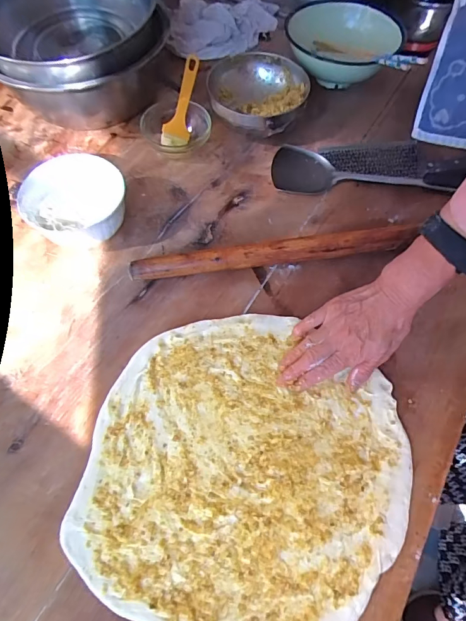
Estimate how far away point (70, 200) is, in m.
0.461
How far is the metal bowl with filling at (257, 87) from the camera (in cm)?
59.0
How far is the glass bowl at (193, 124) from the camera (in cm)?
58.3
